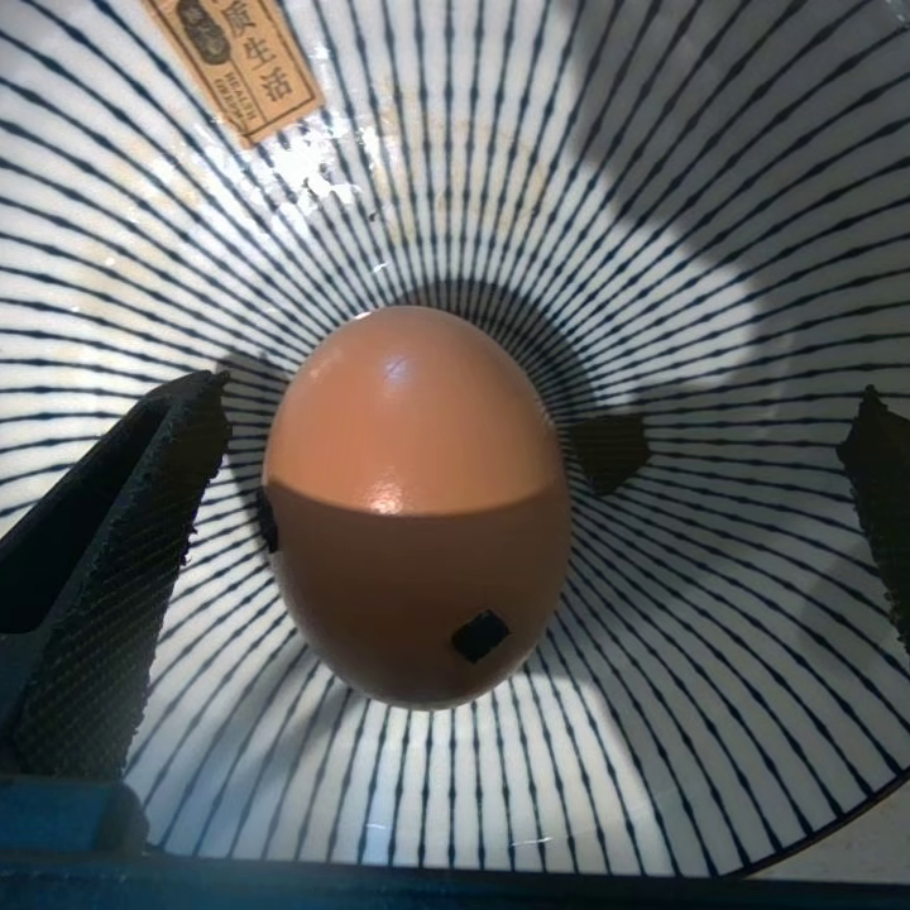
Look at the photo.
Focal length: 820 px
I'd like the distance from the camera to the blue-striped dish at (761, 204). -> 12.1 cm
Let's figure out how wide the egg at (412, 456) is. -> 3.9 cm
